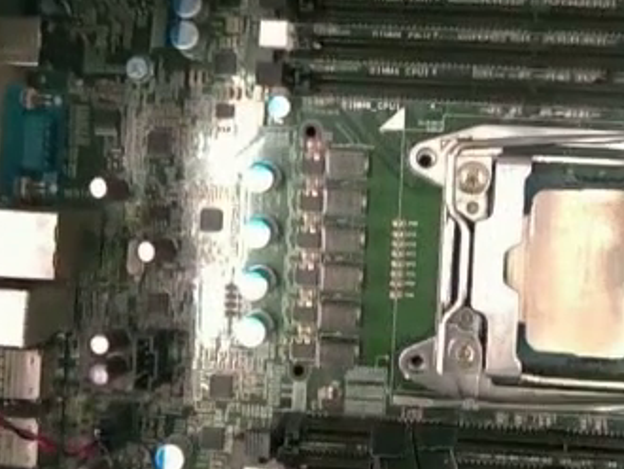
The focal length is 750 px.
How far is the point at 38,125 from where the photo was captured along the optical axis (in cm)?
20.8

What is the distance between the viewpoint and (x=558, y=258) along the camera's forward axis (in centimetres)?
19.3

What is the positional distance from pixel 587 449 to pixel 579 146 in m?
0.081

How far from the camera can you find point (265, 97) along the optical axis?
0.205 metres

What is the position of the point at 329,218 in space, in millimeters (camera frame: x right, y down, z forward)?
(5, -5, 206)

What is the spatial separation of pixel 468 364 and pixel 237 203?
0.251 ft

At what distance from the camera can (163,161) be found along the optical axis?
8.39 inches

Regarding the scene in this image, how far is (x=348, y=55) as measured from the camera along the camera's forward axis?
202 millimetres

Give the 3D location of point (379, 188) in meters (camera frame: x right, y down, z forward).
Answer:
(0.019, -0.013, 0.205)

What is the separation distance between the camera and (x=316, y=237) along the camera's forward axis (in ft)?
0.682

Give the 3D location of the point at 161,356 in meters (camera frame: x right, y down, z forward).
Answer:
(-0.041, 0.033, 0.213)

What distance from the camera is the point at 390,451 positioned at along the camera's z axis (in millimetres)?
147

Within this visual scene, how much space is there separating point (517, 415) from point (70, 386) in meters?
0.123

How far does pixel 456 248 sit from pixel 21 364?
119 millimetres

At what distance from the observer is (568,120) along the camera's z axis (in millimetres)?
197

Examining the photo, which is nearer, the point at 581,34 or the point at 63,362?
the point at 581,34

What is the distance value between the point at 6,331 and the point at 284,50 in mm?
99

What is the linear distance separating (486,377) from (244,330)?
0.066 metres

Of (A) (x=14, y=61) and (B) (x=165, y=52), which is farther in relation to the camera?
(B) (x=165, y=52)

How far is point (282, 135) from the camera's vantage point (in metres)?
0.208
